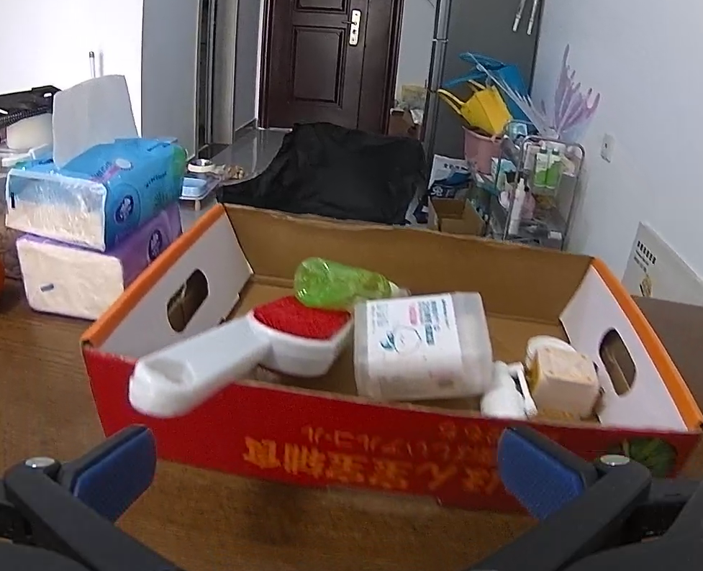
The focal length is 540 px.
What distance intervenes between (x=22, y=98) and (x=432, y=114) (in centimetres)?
264.9

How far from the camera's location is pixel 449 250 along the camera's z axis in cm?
43.4

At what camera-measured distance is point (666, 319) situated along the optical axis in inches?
19.14

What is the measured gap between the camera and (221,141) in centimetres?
373.1

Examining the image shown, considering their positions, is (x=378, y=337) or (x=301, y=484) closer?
(x=301, y=484)

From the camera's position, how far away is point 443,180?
8.786 feet

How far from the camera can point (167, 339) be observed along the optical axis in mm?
319

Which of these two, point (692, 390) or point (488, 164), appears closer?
point (692, 390)

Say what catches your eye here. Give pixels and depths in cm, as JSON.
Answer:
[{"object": "cardboard box", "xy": [388, 457], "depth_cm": 24.8}]

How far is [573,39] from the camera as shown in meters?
1.981

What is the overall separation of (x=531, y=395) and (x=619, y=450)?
0.101 meters

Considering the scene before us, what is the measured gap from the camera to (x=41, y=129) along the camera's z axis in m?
0.398

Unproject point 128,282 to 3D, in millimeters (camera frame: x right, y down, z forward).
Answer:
(-166, -3, 379)

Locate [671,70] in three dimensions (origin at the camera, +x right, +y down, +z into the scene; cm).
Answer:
(86.2, -57.8, 117.5)

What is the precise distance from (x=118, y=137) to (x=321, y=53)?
4228 mm

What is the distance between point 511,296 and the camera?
44.4 cm

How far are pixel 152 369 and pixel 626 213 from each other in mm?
1567
